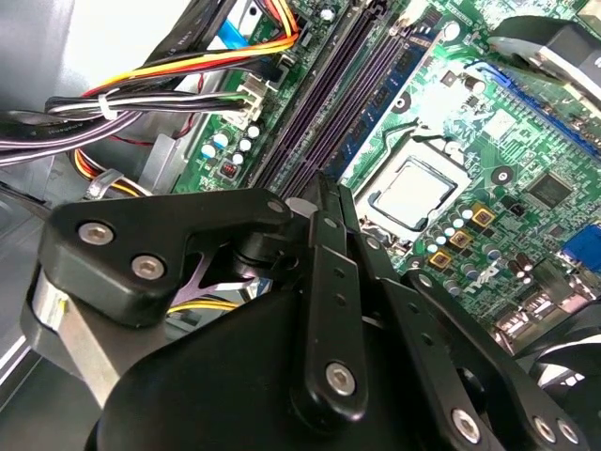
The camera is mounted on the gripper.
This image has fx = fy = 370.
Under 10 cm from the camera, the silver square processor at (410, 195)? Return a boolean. False
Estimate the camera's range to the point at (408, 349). 8.0 cm
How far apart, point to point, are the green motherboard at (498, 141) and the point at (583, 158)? 5.0 cm
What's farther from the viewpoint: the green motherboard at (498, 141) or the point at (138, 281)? The green motherboard at (498, 141)
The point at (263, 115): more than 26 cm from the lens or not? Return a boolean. False
